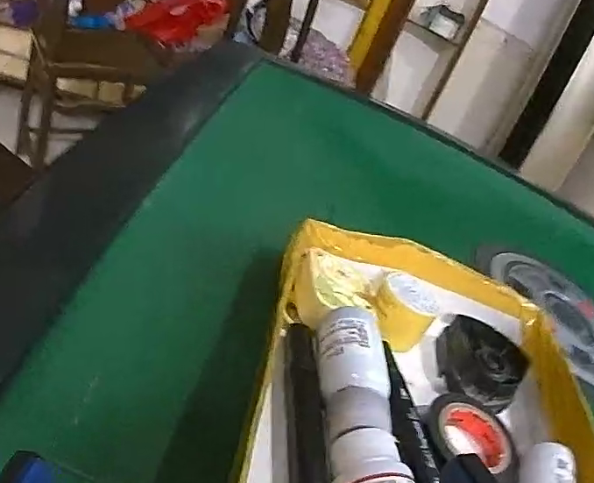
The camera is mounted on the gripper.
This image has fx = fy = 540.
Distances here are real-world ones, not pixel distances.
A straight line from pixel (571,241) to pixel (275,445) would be 24.5 inches long.
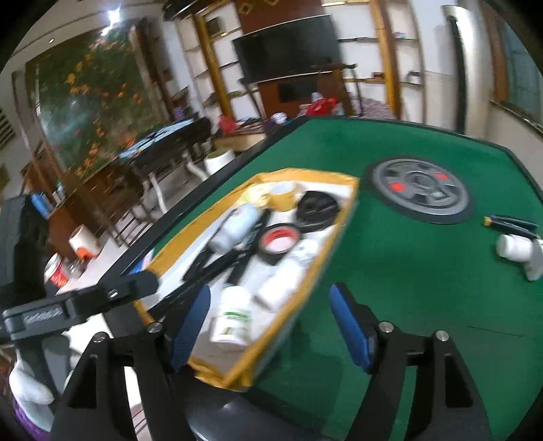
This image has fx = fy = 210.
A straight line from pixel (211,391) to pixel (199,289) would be 4.9 inches long.
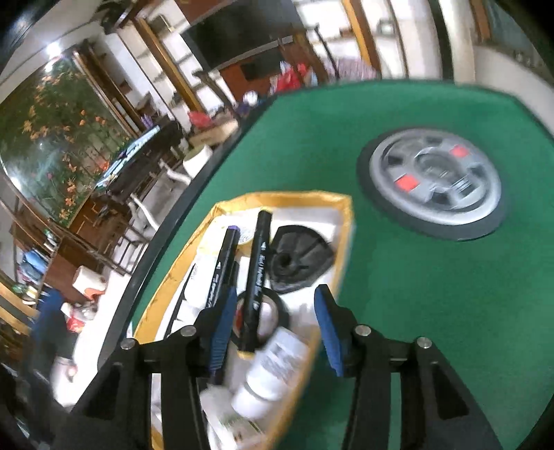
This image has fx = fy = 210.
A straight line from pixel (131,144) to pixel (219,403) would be 89.3 inches long.
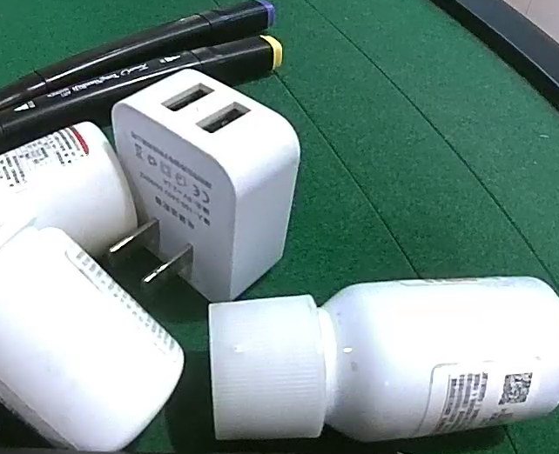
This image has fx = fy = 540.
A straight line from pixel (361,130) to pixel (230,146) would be 4.0 inches long.
